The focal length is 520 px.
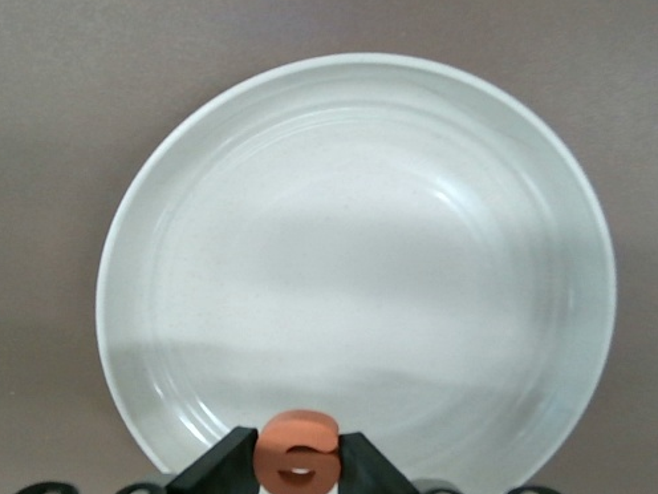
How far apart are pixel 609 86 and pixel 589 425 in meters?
0.151

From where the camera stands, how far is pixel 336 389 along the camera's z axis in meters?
0.219

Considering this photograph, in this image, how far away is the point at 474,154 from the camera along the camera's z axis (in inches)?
7.81

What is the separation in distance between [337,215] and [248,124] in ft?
0.160

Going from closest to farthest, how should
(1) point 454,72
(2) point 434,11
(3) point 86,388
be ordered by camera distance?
1. (1) point 454,72
2. (2) point 434,11
3. (3) point 86,388

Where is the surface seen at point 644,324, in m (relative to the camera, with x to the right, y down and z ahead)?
(0.142, 0.035, 0.226)

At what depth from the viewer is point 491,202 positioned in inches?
8.07

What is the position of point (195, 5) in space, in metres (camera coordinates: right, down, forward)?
(-0.049, -0.088, 0.192)

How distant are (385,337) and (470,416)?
5.3cm

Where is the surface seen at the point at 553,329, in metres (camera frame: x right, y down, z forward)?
(0.094, 0.035, 0.210)

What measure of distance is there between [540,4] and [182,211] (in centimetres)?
15.8

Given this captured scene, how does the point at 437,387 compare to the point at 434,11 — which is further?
the point at 437,387

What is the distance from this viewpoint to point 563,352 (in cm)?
20.9

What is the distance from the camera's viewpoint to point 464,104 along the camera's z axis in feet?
0.608

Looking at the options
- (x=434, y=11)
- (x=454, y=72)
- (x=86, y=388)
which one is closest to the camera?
(x=454, y=72)

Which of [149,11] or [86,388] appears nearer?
[149,11]

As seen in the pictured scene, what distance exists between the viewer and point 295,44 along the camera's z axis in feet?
0.643

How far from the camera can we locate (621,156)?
211 mm

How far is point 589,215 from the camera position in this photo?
19.0cm

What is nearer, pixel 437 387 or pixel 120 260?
pixel 120 260

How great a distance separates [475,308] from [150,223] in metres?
0.135

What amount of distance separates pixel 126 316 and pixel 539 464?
17.8cm

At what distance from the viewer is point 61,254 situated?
8.19 inches
